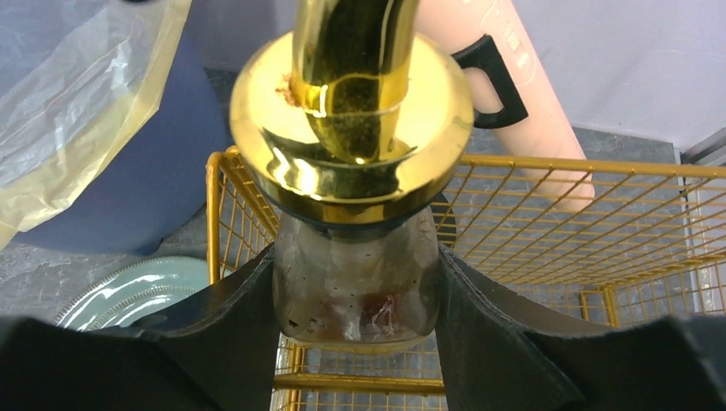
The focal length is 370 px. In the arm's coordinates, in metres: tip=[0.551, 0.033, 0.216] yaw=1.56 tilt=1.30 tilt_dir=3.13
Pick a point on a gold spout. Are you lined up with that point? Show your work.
Gold spout: at (351, 111)
Spot straight below the gripper: (357, 249)
Offset right in the image ≈ -0.002 m
Offset up in the image ≈ -0.003 m
Image right, in the arm's axes = (cos(yaw), sin(yaw)) = (cos(1.56), sin(1.56)) = (0.011, 1.000)
Image up, in the arm's axes = (-sin(yaw), cos(yaw)) = (-1.000, 0.011)
Move = offset right * image right + offset up * image up = -0.002 * (0.011, 1.000) + (-0.003) * (-1.000, 0.011) = (0.003, -0.002) m
Target = tip + move = (0.551, 0.033) + (0.003, -0.002) = (0.554, 0.031) m
Length of the move = sqrt(0.003^2 + (-0.002)^2) = 0.004 m
Lined up (within 0.02 m)? 0.004 < 0.02, so yes
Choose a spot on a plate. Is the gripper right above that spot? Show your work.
Plate: at (155, 282)
Spot straight below the gripper: (357, 249)
Offset right in the image ≈ -0.177 m
Offset up in the image ≈ 0.023 m (as if seen from straight overhead; perspective puts the point's pixel below the landing spot)
Image right, in the arm's axes = (cos(yaw), sin(yaw)) = (cos(1.56), sin(1.56)) = (0.011, 1.000)
Image up, in the arm's axes = (-sin(yaw), cos(yaw)) = (-1.000, 0.011)
Move = offset right * image right + offset up * image up = -0.177 * (0.011, 1.000) + 0.023 * (-1.000, 0.011) = (-0.025, -0.177) m
Target = tip + move = (0.551, 0.033) + (-0.025, -0.177) = (0.526, -0.144) m
Length of the move = sqrt((-0.025)^2 + (-0.177)^2) = 0.179 m
Lined up (within 0.02 m)? 0.179 >= 0.02, so no
